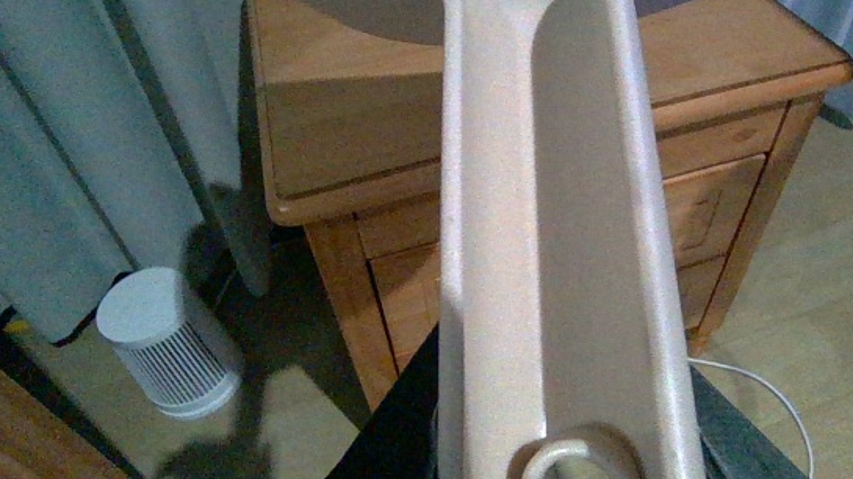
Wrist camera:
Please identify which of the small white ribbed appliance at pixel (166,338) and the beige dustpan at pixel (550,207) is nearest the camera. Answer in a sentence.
When the small white ribbed appliance at pixel (166,338) and the beige dustpan at pixel (550,207) are compared by distance to the camera, the closer is the beige dustpan.
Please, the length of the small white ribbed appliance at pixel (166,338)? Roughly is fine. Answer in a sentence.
The estimated length of the small white ribbed appliance at pixel (166,338) is 213 millimeters.
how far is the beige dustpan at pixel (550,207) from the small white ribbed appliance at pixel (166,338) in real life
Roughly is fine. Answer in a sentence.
distance from the small white ribbed appliance at pixel (166,338) to the beige dustpan at pixel (550,207) is roughly 767 millimeters
